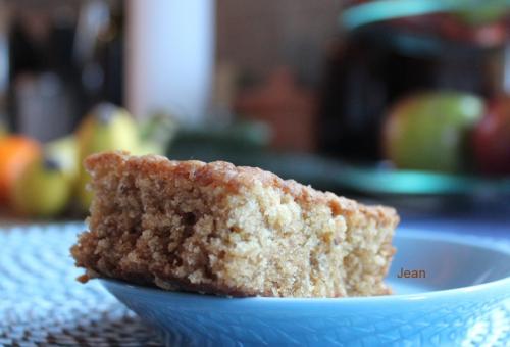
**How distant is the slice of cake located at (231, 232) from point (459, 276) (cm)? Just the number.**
10.7

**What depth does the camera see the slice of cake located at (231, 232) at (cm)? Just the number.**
27.2

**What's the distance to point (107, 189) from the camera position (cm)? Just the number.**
30.4

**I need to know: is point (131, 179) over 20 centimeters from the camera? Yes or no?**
yes

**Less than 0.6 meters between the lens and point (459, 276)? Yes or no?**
yes

